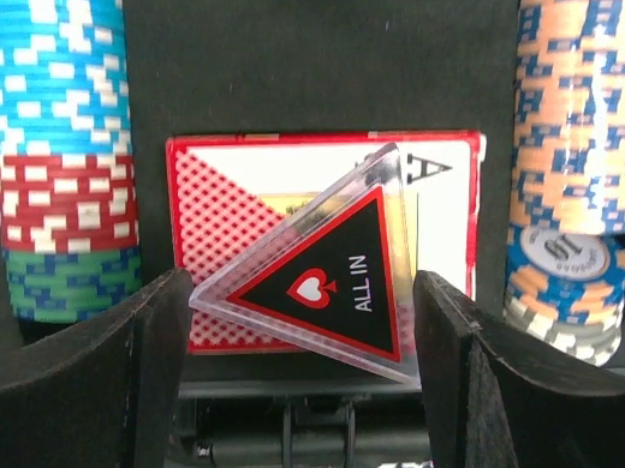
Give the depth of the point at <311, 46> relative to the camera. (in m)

The camera is 0.148 metres from the point at <311, 46>.

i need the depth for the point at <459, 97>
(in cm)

I'd estimate 15.2 centimetres.

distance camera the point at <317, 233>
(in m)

Roughly 0.131 metres.

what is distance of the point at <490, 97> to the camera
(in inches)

Its depth is about 6.0 inches.

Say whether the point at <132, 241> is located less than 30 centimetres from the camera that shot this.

yes

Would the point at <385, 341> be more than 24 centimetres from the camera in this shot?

no

